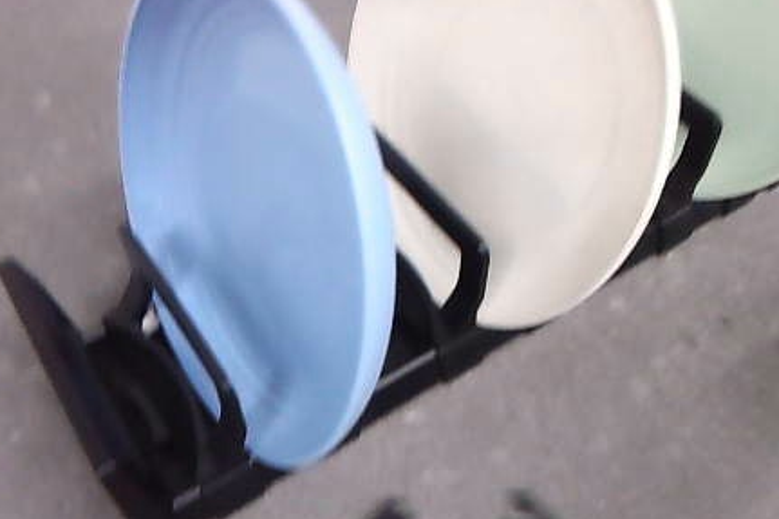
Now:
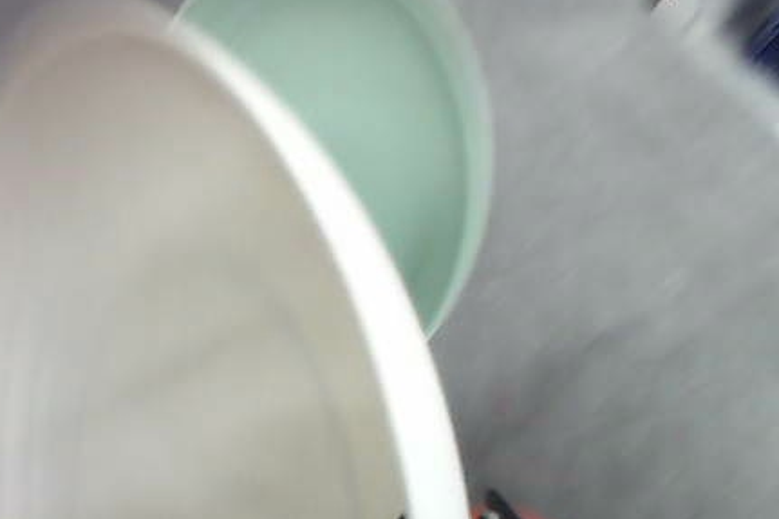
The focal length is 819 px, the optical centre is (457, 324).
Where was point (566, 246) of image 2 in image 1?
out of view
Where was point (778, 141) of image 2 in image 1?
out of view
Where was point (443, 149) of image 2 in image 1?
out of view
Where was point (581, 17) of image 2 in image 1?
out of view
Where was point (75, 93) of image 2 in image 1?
out of view
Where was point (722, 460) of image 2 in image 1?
out of view
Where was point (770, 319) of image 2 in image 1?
out of view
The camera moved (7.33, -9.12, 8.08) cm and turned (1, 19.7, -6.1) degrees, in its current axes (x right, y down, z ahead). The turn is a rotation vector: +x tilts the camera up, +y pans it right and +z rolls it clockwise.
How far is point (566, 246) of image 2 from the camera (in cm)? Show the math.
Same point in image 1: out of view, so can't triangulate
Depth by eye ≈ 58.3 cm
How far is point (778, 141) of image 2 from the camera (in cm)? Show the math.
Same point in image 1: out of view, so can't triangulate
Depth by eye ≈ 78.0 cm
